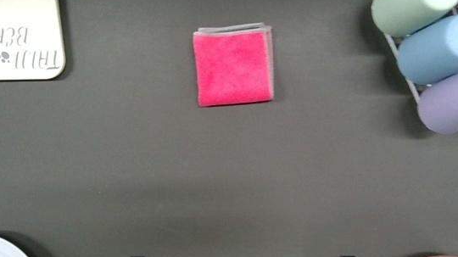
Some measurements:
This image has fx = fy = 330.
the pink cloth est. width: 0.121 meters
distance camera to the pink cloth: 0.519 meters
